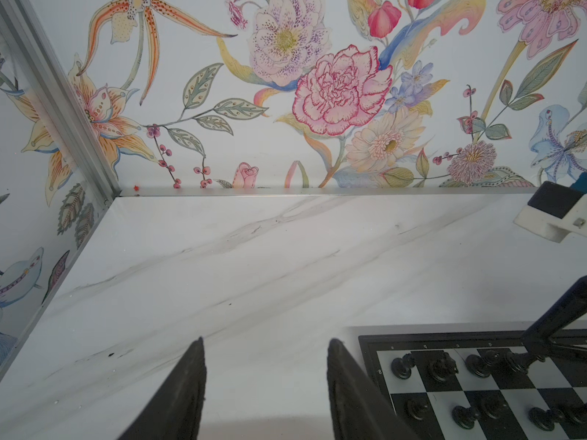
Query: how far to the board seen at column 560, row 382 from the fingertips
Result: approx. 339 mm
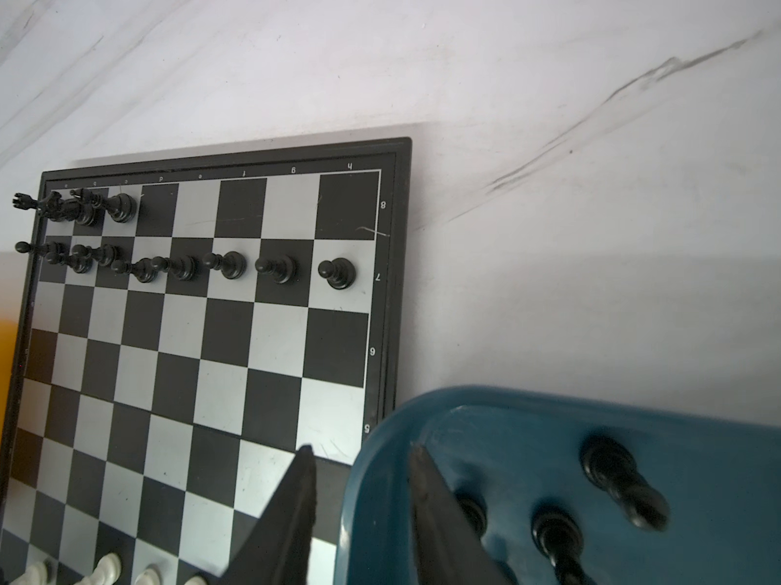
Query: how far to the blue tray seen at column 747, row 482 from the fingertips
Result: approx. 157 mm
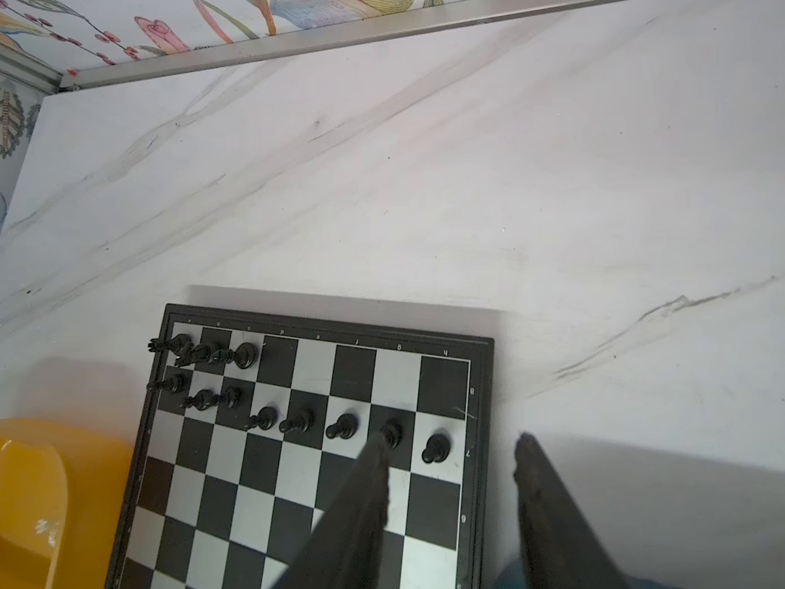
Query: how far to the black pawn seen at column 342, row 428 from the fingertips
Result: approx. 199 mm
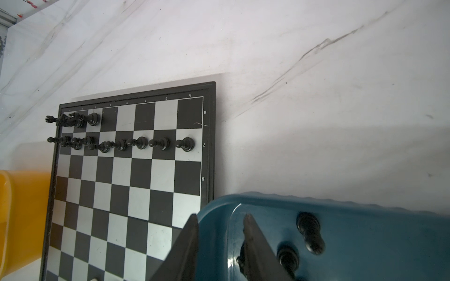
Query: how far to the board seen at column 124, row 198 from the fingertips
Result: approx. 179 mm
